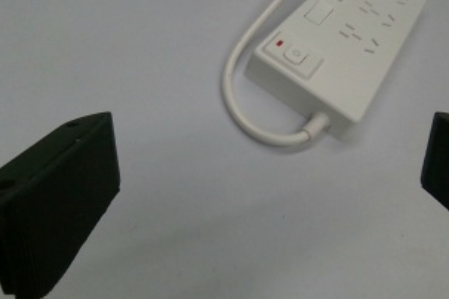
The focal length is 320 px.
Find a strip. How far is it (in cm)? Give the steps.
Pixel: (341, 40)
Endpoints: (295, 11), (388, 65)
Span in the image = √((388 - 295)² + (65 - 11)²) = 108 px
Real span ≈ 8.2 cm
Distance = focal length × real span / span in the image = 320 × 8.2 / 108 = 24.3 cm
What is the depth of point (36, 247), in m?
0.06
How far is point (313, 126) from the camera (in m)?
0.21
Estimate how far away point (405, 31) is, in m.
0.27
